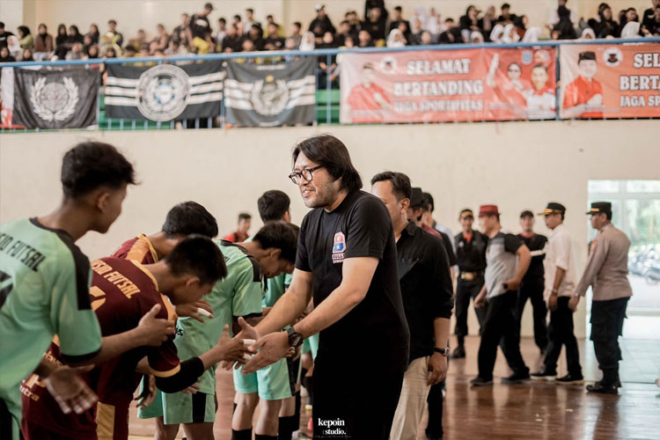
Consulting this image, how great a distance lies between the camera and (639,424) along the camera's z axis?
6.00m

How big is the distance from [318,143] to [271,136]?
29.7 ft

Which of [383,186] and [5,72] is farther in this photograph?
[5,72]

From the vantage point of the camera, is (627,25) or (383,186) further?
(627,25)

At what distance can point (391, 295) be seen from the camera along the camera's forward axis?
2.88 m

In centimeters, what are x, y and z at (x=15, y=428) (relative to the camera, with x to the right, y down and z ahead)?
(-95, 63, 221)

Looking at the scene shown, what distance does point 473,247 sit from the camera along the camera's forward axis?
920 cm

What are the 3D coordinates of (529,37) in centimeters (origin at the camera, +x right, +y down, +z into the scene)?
(328, -300, 1205)

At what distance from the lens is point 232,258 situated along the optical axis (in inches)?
150

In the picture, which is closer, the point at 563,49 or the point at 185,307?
the point at 185,307

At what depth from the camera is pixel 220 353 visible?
287 centimetres

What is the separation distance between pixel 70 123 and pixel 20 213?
6.62ft

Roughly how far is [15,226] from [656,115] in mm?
10094

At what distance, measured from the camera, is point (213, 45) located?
1338 cm

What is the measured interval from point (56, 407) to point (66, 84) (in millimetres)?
10603

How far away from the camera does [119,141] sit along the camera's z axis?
487 inches

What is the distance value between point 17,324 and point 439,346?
245cm

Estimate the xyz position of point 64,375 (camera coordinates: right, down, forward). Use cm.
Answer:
(-76, 44, 209)

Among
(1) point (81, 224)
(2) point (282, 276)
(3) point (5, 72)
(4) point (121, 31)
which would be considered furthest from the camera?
(4) point (121, 31)

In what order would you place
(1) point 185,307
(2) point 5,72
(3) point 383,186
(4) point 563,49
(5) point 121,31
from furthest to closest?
(5) point 121,31 → (2) point 5,72 → (4) point 563,49 → (3) point 383,186 → (1) point 185,307

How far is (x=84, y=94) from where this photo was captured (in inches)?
475

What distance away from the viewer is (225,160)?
12.1 meters

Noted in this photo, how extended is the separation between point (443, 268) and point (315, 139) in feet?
4.65
